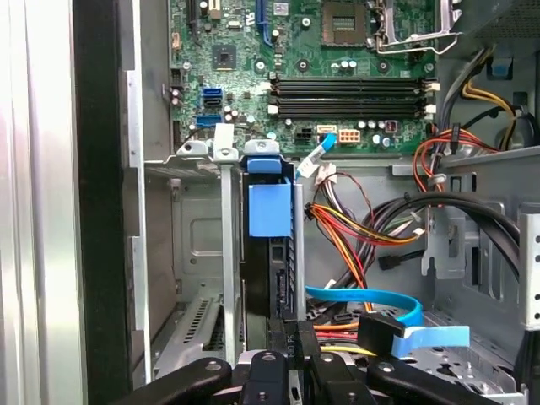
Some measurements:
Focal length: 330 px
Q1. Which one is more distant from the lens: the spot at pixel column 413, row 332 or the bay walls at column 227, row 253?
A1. the bay walls at column 227, row 253

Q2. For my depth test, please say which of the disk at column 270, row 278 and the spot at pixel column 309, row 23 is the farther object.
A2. the spot at pixel column 309, row 23

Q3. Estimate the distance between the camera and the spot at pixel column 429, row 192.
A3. 26.6 cm

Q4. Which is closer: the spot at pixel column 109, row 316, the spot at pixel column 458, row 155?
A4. the spot at pixel column 109, row 316

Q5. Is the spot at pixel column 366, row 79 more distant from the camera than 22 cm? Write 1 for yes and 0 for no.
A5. 1

